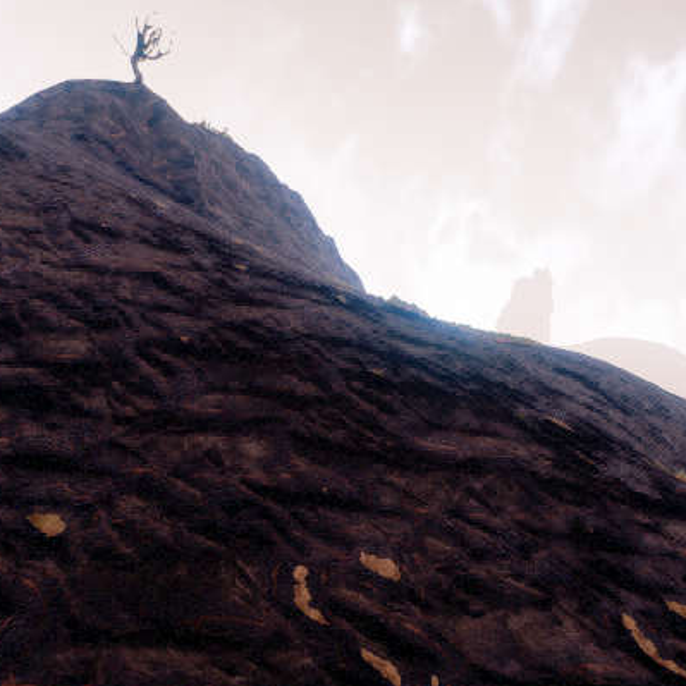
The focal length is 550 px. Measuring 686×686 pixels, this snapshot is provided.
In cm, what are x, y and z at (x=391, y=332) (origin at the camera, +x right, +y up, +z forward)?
(88, 14, 1042)

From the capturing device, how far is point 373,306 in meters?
11.9

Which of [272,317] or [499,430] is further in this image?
[272,317]

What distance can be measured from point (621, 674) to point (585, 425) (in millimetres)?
5476

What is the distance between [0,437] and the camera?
5651 mm

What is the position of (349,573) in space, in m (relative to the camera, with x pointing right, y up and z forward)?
(0.06, -2.07, 4.74)

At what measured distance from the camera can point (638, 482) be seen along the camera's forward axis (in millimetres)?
7621

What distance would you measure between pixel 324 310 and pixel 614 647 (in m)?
7.40

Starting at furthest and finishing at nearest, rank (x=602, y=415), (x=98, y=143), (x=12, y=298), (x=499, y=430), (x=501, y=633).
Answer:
(x=98, y=143)
(x=602, y=415)
(x=12, y=298)
(x=499, y=430)
(x=501, y=633)

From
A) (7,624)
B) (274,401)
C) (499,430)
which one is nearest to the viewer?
(7,624)

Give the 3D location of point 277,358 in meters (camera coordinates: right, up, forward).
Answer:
(-1.01, -0.27, 8.37)

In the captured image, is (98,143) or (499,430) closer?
(499,430)

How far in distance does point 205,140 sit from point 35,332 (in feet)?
81.9

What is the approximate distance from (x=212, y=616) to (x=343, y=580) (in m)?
1.19

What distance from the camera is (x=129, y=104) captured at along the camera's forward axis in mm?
26889

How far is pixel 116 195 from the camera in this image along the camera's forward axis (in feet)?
46.6

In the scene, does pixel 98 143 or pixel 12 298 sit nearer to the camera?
pixel 12 298

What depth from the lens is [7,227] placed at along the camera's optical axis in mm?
10648

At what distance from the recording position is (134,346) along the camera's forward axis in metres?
7.87

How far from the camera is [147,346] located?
7960 mm

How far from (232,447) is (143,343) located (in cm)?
274

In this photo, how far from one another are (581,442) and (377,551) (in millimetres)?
4604

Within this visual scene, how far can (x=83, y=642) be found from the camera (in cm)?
358
